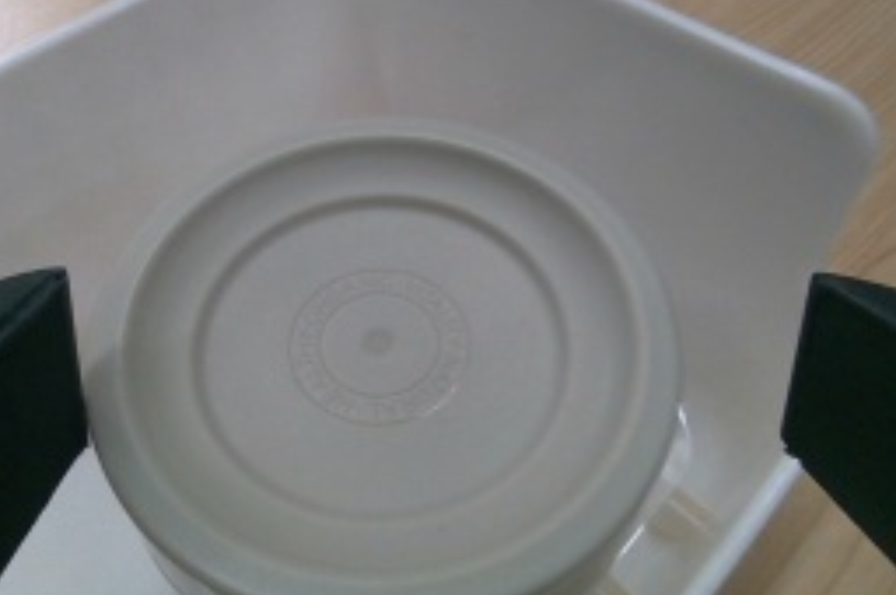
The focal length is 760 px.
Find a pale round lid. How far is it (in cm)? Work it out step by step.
Pixel: (386, 383)
Edge pixels: (113, 489), (652, 273)
Span in the image = √((652 − 113)² + (489 − 273)²) = 581 px
Physical span ≈ 7.5 cm
Distance from the camera = focal length × physical span / span in the image = 760 × 7.5 / 581 = 9.8 cm
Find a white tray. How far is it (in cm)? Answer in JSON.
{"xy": [376, 12], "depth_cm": 18.1}
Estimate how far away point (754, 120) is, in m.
0.134
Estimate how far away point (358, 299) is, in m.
0.111
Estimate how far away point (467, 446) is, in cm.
9.5
